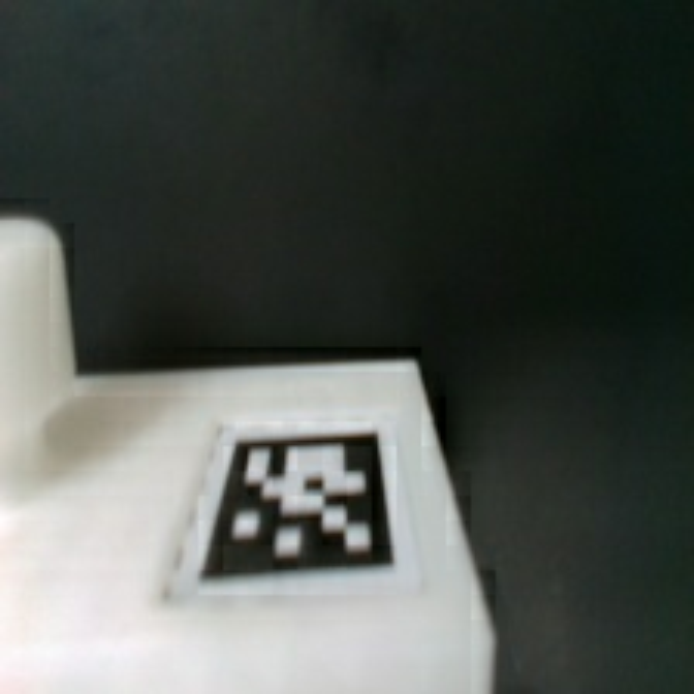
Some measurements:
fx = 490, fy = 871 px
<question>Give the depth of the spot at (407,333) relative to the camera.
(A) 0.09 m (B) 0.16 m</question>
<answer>(A)</answer>
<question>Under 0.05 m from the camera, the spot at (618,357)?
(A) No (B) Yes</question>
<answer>(A)</answer>
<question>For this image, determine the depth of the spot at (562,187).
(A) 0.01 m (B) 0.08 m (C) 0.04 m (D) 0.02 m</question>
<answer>(B)</answer>
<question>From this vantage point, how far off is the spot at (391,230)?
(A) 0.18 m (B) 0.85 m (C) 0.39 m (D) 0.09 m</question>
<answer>(D)</answer>
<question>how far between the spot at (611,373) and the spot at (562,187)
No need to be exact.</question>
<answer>0.02 m</answer>
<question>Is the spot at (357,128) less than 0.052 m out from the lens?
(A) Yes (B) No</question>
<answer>(B)</answer>
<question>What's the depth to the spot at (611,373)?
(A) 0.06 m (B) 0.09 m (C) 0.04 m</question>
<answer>(B)</answer>
